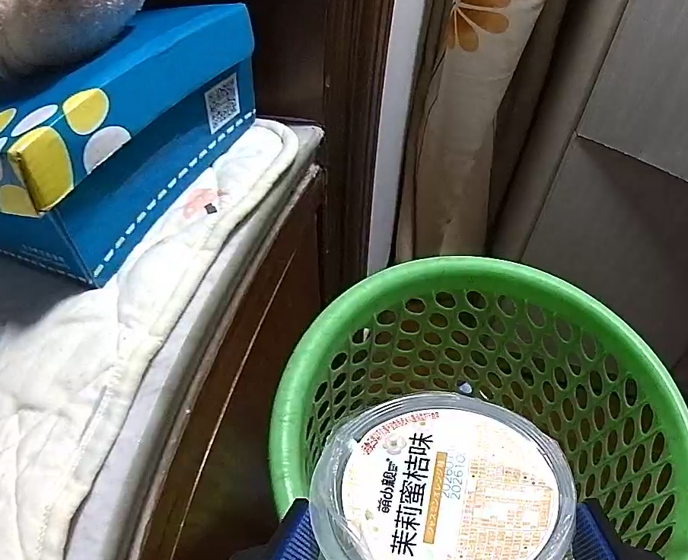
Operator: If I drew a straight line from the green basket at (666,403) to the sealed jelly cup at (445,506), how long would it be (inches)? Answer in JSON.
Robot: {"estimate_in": 9.5}
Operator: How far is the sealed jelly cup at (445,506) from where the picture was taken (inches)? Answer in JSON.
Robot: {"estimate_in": 4.2}
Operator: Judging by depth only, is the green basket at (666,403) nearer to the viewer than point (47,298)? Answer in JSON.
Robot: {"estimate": false}
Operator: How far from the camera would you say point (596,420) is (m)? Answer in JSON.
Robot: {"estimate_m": 0.315}
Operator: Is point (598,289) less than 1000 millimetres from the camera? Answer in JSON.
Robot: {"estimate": true}
